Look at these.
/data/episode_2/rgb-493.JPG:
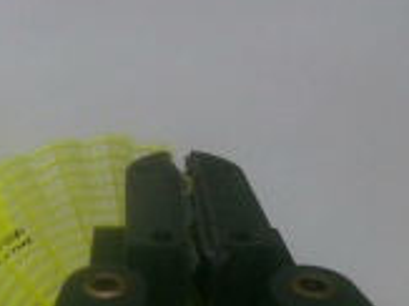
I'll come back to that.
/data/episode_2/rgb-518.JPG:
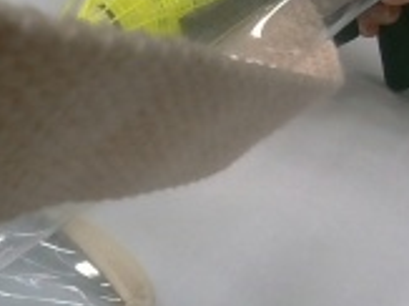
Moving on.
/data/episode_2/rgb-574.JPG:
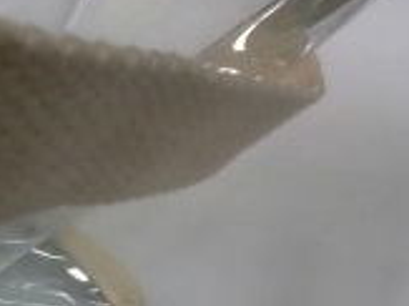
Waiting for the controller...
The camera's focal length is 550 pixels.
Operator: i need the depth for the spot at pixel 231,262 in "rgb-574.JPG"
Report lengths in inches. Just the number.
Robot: 8
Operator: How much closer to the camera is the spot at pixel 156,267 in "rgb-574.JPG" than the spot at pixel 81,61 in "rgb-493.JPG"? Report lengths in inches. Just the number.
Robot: 3
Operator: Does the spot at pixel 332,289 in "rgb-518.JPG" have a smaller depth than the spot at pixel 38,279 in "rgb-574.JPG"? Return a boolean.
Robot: False
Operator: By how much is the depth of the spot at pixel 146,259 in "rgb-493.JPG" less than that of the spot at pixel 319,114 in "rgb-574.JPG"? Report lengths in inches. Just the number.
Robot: 10
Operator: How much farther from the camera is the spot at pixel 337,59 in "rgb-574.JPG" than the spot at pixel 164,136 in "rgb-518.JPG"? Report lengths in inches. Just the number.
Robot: 13
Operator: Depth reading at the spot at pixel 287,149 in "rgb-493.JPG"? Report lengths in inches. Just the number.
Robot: 10
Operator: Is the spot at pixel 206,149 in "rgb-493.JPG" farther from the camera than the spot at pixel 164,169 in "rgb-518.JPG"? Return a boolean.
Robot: True
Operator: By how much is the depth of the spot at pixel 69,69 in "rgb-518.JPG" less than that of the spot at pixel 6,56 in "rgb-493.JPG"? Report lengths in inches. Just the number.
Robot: 9
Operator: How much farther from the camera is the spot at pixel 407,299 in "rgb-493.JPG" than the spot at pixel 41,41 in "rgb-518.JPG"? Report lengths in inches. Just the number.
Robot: 7
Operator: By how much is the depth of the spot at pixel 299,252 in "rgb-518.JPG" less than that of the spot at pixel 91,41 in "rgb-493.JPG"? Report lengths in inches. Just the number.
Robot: 3
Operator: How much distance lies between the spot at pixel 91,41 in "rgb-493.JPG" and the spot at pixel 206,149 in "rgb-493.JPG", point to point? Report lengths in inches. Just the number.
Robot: 4
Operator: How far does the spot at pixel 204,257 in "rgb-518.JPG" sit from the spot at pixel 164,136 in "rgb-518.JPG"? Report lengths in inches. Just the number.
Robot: 6
